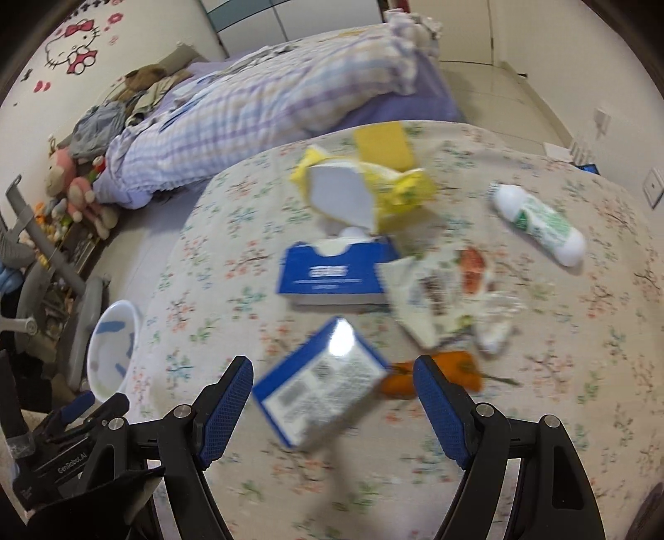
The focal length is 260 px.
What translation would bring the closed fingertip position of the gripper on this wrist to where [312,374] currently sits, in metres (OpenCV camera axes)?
(-0.016, 0.020, 0.040)

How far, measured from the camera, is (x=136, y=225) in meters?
1.115

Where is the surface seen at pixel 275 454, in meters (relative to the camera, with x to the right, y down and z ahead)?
(-0.046, 0.127, 0.169)

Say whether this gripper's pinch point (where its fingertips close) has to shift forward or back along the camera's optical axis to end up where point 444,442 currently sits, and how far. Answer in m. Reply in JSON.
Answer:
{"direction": "back", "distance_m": 0.057}

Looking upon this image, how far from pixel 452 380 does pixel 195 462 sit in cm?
15.4

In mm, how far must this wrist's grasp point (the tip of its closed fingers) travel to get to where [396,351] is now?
73

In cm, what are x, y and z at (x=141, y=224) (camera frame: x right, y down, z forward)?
(-107.5, -38.3, 109.6)

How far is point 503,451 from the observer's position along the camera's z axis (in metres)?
0.051

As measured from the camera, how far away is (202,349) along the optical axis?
23.2 cm

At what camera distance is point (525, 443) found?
54 mm

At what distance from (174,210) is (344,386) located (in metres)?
1.248

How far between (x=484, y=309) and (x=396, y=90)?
329 millimetres

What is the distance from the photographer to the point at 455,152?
0.254 m

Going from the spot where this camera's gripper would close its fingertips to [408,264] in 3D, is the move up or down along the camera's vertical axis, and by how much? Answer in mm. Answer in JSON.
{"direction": "up", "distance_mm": 58}

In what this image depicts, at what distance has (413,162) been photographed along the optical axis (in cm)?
23.4

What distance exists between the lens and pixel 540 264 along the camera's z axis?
0.603ft

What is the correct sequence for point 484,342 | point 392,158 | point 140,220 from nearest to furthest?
point 484,342
point 392,158
point 140,220

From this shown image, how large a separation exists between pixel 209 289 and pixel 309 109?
0.987 feet

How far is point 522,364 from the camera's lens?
15.4 centimetres

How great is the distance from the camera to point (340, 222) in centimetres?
25.7

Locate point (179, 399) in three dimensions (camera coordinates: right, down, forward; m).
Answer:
(-0.159, 0.110, 0.211)

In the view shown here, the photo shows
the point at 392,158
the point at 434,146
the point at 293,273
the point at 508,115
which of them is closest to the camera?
the point at 293,273

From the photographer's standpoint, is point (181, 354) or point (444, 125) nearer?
point (181, 354)

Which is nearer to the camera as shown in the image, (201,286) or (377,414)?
(377,414)

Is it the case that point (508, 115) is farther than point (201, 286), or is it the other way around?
point (508, 115)

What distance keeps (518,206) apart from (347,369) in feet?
0.696

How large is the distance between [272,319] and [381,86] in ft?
1.111
